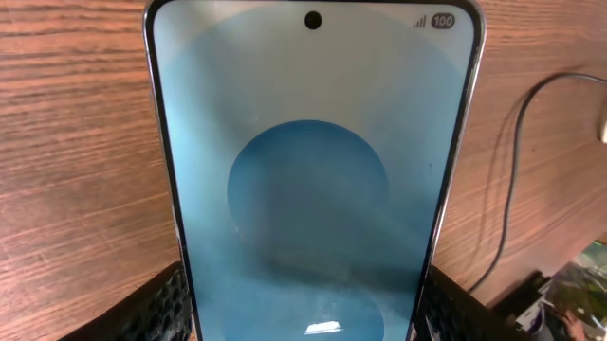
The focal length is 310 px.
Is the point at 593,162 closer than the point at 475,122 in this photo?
No

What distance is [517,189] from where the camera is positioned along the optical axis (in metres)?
0.315

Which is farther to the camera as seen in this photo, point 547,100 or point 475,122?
point 547,100

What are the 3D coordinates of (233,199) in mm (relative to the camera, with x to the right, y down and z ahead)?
(-19, 8, 84)

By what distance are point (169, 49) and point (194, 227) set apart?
47 millimetres

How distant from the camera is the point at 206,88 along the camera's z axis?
2.86 inches

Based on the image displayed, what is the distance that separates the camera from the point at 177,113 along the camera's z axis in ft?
0.244

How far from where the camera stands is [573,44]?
26.9 centimetres

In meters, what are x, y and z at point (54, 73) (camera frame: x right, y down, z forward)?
(-0.077, -0.030, 0.094)

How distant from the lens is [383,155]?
8.0cm

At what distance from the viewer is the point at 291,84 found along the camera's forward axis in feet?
0.240

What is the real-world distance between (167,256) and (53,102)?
74 millimetres

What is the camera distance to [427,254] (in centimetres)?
9.2

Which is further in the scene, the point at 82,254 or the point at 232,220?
the point at 82,254

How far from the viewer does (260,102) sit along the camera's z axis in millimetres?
74

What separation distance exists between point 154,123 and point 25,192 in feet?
0.151

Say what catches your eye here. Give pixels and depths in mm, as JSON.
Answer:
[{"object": "small rectangular teal-screened smartphone", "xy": [303, 189], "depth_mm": 83}]

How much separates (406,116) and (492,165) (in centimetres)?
23.6
